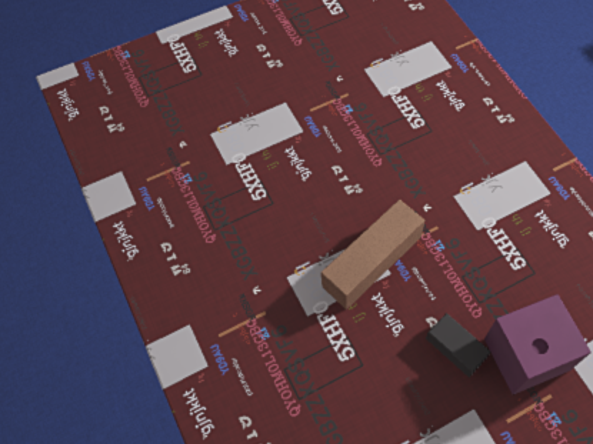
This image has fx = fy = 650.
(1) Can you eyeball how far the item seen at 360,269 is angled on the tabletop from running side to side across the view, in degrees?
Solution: Around 44 deg.
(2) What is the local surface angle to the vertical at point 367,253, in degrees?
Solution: Around 90 deg.
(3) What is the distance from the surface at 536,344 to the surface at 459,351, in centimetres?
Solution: Around 7cm.
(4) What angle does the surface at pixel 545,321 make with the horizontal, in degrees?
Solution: Around 0 deg.
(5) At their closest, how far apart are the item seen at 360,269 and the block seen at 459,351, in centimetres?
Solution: Around 8cm.
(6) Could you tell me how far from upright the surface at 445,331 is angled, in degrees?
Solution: Around 90 deg.
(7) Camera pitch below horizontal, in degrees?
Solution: Around 62 deg.
